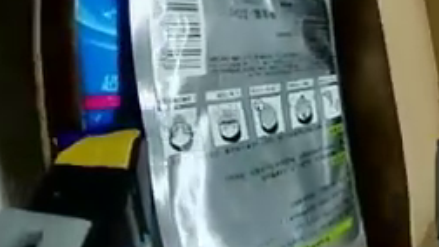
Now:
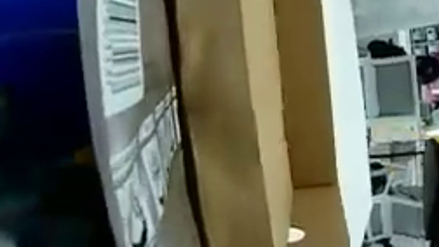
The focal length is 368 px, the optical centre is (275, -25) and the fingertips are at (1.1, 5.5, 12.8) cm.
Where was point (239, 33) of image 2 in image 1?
[380, 37]
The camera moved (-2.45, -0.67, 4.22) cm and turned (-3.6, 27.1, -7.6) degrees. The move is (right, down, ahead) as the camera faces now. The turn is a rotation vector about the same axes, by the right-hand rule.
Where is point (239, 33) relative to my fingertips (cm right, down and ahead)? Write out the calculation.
Same point in image 1: (380, 37)
Lens distortion: too large to triangulate
Estimated depth ≈ 14.3 cm
Right of the camera = (x - centre x) · depth / focal length = (239 - 275) · 14.3 / 368 = -1.4 cm
Down from the camera = (y - centre y) · depth / focal length = (33 - (-25)) · 14.3 / 368 = 2.3 cm
From the fingertips = (right, down, depth) - fingertips = (-1.4, 2.3, 14.3) - (1.1, 5.5, 12.8) = (-2.5, -3.2, 1.5) cm
Between the fingers? no
